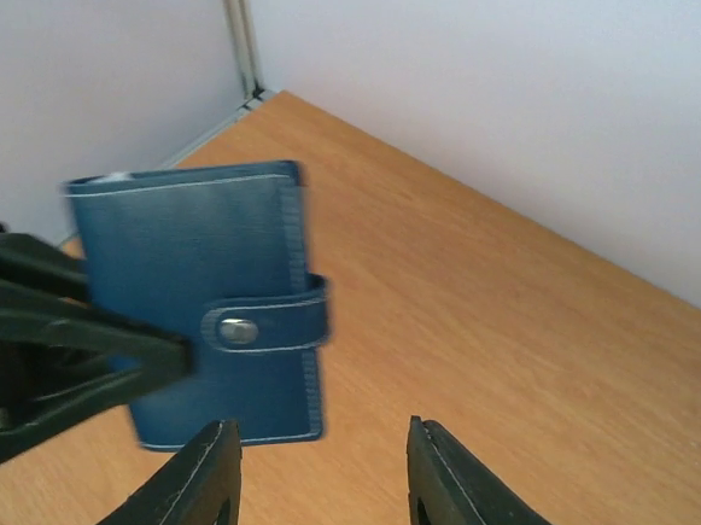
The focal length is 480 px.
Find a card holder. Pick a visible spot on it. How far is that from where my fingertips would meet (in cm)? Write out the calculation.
Where the fingertips would meet: at (323, 444), depth ≈ 9.5 cm
Card holder: at (196, 252), depth ≈ 15.2 cm
Ahead = object depth − fingertip depth = 15.2 − 9.5 = 5.7 cm
Right of the fingertips ≈ -4.0 cm
Down from the fingertips ≈ -4.1 cm
Total distance = √(ahead² + right² + down²) = √(5.7² + (-4.0)² + (-4.1)²) = 8.1 cm
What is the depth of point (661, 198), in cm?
48.0
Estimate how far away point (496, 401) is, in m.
0.484
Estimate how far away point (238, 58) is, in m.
0.771
